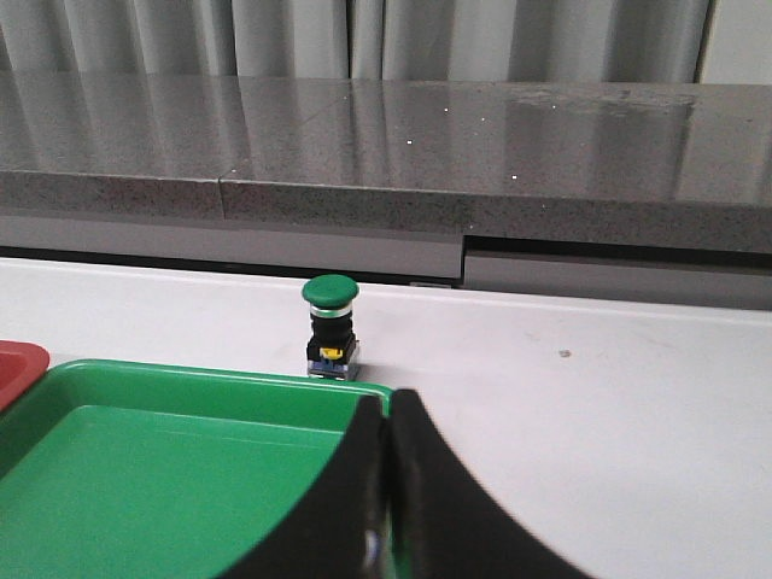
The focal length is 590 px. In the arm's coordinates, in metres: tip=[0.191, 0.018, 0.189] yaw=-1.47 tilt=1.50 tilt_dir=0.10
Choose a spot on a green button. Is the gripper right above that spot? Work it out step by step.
Green button: pixel (328, 292)
Going straight down, the gripper lands: below the image
Offset right in the image ≈ -0.040 m
Offset up in the image ≈ 0.259 m
Image right, in the arm's axes = (cos(yaw), sin(yaw)) = (cos(-1.47), sin(-1.47)) = (0.101, -0.995)
Image up, in the arm's axes = (-sin(yaw), cos(yaw)) = (0.995, 0.101)
Move = offset right × image right + offset up × image up = -0.040 × (0.101, -0.995) + 0.259 × (0.995, 0.101) = (0.254, 0.066) m
Target = tip + move = (0.191, 0.018) + (0.254, 0.066) = (0.445, 0.084) m
Length of the move = √(0.254² + 0.066²) = 0.262 m
Lined up (within 0.02 m)? 0.262 ≥ 0.02, so no
